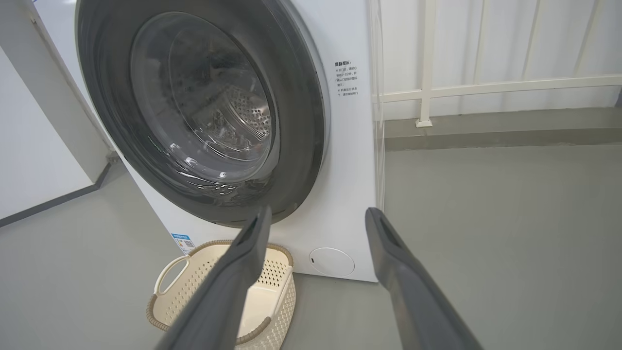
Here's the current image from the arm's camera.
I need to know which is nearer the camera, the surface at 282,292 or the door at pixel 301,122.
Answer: The door at pixel 301,122 is closest.
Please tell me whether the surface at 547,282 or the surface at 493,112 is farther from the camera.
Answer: The more distant is the surface at 493,112.
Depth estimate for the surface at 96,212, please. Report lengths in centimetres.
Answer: About 112.4 cm from the camera.
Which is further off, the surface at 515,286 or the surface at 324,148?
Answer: The surface at 515,286, by depth.
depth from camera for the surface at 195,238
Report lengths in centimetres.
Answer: About 63.5 cm from the camera.
